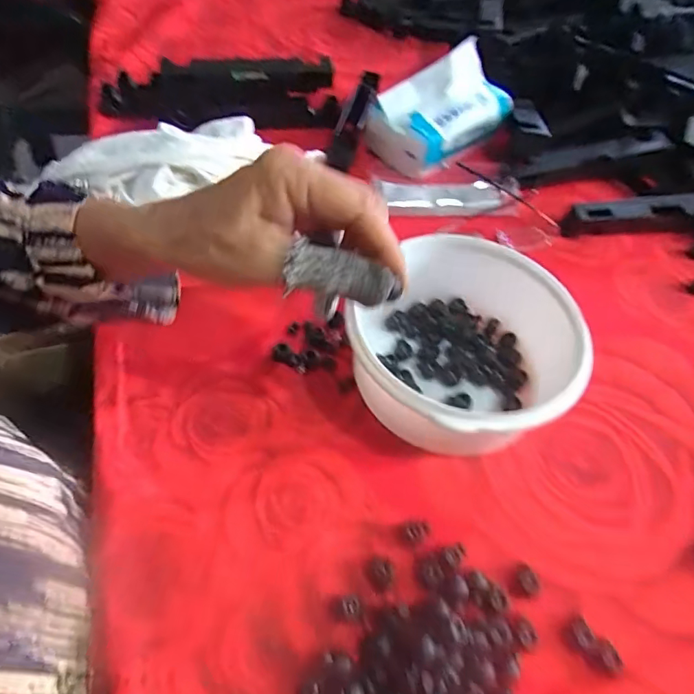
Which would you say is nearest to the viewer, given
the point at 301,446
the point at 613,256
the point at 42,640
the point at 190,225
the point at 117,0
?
the point at 190,225

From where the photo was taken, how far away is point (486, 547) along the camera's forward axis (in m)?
0.311

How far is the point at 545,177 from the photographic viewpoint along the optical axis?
0.528 meters

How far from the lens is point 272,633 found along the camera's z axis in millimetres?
277

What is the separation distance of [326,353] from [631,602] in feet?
0.857

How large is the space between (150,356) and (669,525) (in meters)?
0.392

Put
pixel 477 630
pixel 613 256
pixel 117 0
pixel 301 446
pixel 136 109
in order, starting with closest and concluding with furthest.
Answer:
1. pixel 477 630
2. pixel 301 446
3. pixel 613 256
4. pixel 136 109
5. pixel 117 0

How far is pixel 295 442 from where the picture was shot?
34.7 centimetres

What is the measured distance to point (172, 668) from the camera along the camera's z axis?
263 millimetres

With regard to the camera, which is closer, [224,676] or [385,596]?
[224,676]

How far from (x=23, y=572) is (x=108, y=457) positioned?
0.093 metres

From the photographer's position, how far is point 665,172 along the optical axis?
536 mm

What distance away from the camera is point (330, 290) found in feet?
0.729

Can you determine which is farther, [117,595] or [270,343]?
[270,343]

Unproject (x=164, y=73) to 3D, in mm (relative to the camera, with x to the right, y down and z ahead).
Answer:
(-209, -313, 557)

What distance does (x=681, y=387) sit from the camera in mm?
396

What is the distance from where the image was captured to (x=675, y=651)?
0.933ft

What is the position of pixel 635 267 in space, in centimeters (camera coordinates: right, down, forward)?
(28.9, -8.0, 48.2)

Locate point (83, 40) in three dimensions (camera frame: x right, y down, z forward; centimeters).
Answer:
(-38.6, -45.0, 71.3)

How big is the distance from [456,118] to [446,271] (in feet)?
0.737

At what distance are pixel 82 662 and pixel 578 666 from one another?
27.8 centimetres

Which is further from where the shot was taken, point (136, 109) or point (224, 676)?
point (136, 109)

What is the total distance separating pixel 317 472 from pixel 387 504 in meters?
0.052
